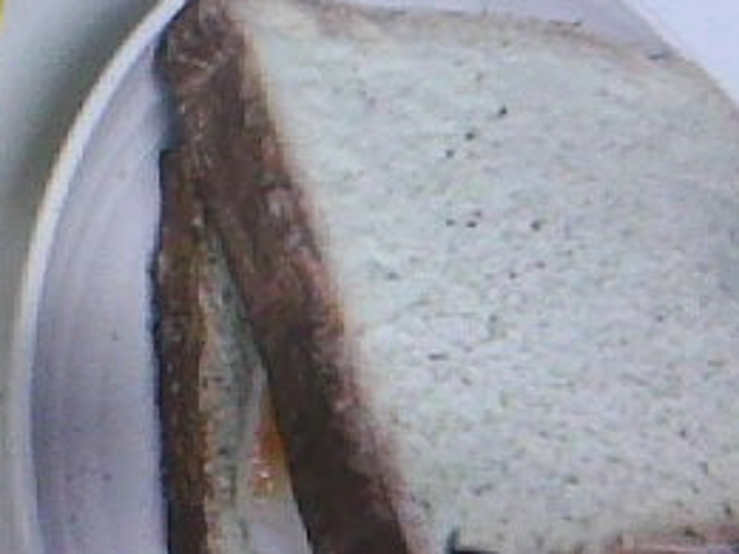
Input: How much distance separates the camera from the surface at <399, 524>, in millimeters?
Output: 203 millimeters
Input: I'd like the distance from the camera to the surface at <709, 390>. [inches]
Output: 10.4 inches
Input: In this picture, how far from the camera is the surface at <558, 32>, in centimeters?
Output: 28.0 centimeters
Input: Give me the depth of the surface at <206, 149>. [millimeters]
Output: 221 millimeters
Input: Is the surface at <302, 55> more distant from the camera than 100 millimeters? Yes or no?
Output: yes
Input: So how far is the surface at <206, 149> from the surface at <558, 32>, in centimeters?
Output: 8.9 centimeters
